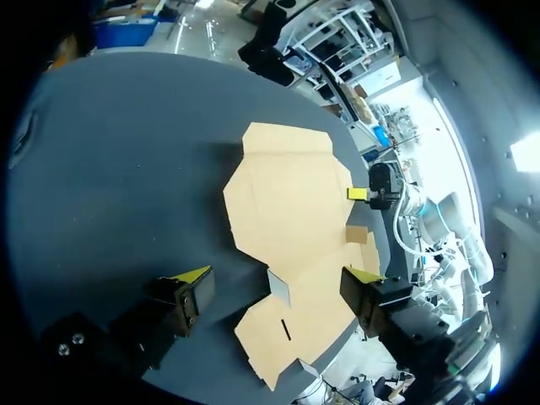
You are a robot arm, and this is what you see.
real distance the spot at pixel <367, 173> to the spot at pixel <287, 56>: 152.3 centimetres
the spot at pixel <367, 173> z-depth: 71.5 centimetres
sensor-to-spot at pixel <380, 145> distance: 171.0 centimetres
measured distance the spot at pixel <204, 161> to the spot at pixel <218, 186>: 4.0 centimetres
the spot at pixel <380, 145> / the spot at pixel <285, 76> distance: 128.8 centimetres
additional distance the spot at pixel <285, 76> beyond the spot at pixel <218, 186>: 106.8 centimetres
